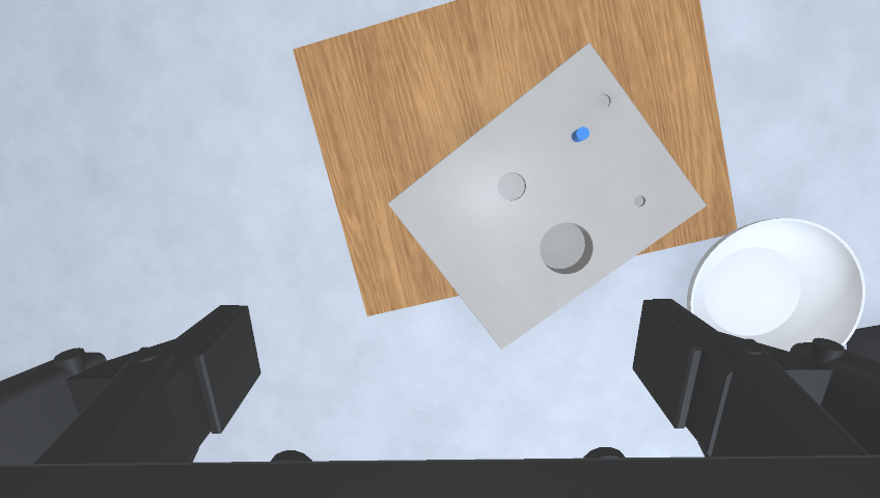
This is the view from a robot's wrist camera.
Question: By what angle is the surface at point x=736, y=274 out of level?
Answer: 0°

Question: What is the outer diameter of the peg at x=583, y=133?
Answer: 1.0 centimeters

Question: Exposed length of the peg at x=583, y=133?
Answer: 1.6 centimeters

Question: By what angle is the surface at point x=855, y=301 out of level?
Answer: 80°

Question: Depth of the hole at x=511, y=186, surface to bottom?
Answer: 0.7 centimeters

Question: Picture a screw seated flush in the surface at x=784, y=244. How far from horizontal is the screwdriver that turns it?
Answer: 58°

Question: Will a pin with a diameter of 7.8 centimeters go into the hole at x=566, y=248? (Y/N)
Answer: N

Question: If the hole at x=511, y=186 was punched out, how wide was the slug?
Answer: 2.3 centimeters

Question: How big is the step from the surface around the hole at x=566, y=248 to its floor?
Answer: 2.4 centimeters

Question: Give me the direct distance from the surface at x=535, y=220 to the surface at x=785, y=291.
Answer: 23.9 centimeters

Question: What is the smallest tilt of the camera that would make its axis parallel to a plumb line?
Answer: 9°

